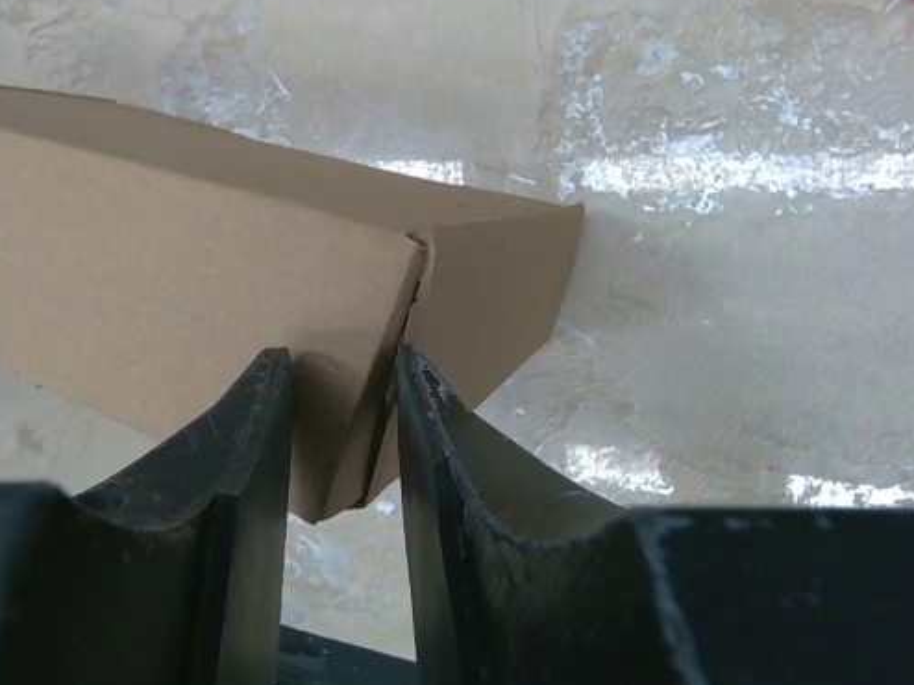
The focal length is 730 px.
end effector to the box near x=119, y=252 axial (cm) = 3.3
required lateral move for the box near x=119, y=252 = left
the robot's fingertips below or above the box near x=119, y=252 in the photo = below
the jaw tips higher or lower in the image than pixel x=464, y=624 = higher
